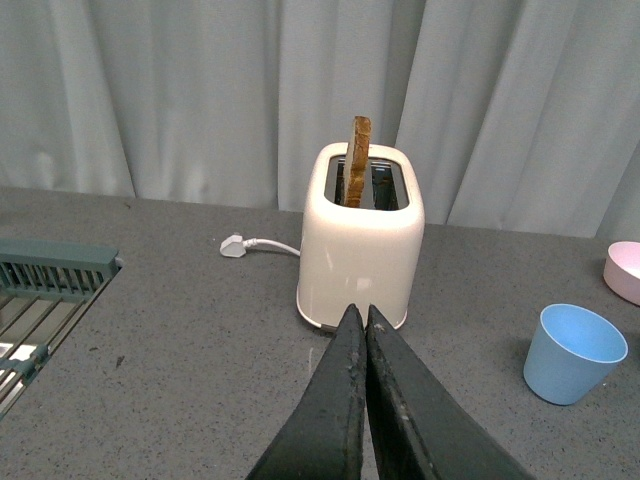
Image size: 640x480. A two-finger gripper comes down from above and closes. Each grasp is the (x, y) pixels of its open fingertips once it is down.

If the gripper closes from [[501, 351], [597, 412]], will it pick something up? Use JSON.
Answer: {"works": false, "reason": "slips"}

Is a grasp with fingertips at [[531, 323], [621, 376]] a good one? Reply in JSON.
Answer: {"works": true}

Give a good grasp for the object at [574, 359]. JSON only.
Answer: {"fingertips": [[526, 327], [620, 378]]}

